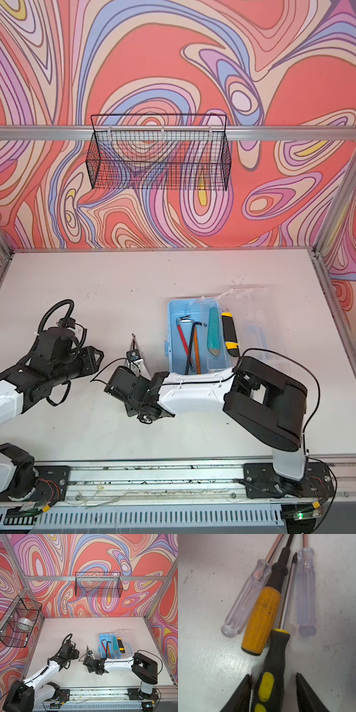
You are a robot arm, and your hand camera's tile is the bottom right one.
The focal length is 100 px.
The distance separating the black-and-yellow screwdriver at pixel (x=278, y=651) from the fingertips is three centimetres.
